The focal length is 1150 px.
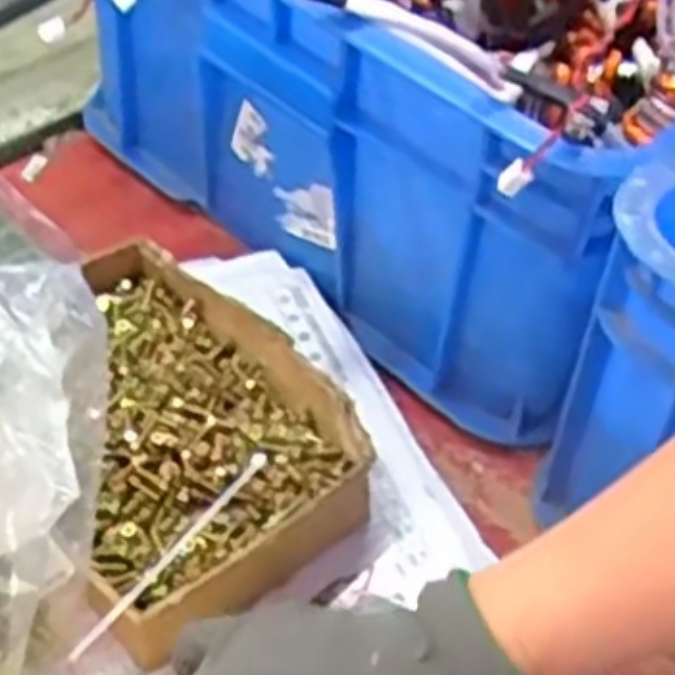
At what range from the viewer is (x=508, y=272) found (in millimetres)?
576

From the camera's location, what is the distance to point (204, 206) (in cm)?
76.4

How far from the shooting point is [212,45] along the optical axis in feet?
2.10

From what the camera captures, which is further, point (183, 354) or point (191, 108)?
point (191, 108)

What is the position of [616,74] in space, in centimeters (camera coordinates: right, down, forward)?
(16.8, -15.7, 72.3)

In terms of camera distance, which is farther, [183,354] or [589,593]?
[183,354]

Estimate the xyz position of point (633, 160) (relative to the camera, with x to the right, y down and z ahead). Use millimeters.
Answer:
(125, -74, 502)

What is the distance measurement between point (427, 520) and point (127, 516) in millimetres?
151

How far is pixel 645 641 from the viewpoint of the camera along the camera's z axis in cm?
34.0

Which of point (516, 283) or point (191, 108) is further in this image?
point (191, 108)

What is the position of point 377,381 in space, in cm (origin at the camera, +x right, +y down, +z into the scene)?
(2.2, 2.5, 64.3)

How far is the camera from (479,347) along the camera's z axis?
629 mm

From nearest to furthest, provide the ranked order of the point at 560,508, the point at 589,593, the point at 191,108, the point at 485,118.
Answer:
the point at 589,593 < the point at 485,118 < the point at 560,508 < the point at 191,108

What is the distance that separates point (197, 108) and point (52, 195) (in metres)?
0.13

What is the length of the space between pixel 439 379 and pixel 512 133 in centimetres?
17.5

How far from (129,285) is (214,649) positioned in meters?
0.30

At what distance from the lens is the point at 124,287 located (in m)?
0.65

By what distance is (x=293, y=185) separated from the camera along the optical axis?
67.9 cm

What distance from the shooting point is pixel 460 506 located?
600 mm

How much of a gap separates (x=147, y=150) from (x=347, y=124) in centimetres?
22.7

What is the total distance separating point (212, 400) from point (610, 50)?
0.33 m

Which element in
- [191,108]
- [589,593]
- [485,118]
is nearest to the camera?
[589,593]

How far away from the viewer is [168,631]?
48.5 centimetres
